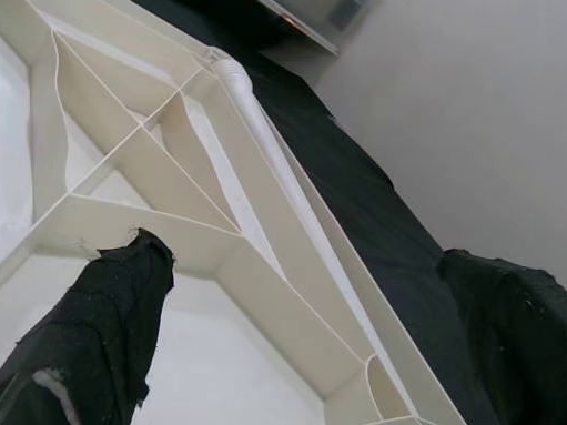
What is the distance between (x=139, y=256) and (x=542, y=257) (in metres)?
0.643

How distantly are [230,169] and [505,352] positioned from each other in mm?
284

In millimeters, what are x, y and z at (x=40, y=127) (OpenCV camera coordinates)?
(-125, -44, 231)

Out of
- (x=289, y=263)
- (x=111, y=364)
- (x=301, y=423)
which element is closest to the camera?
(x=111, y=364)

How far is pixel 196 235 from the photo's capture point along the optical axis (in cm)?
21.9

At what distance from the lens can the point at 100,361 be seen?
0.067m

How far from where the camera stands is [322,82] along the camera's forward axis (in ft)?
2.864

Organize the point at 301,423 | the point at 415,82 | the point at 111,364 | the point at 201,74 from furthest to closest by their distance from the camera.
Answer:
1. the point at 415,82
2. the point at 201,74
3. the point at 301,423
4. the point at 111,364

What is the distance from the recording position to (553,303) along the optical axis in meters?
0.074

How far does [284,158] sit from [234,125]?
0.175 feet

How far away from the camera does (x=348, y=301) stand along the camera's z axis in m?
0.264

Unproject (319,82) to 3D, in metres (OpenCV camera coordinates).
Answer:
(0.071, -0.255, 0.878)

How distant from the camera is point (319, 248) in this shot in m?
0.289

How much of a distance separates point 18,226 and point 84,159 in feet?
0.234

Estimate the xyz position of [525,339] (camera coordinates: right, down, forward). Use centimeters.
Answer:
(4.0, 2.1, 7.5)

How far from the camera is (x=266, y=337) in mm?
243

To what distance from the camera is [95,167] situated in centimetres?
23.1

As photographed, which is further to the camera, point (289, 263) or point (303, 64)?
point (303, 64)

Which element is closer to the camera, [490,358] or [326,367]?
[490,358]

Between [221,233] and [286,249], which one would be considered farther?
[286,249]

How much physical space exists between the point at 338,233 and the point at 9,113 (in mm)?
209

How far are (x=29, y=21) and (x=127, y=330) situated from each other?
26.4 cm

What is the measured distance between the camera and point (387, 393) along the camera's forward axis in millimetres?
232
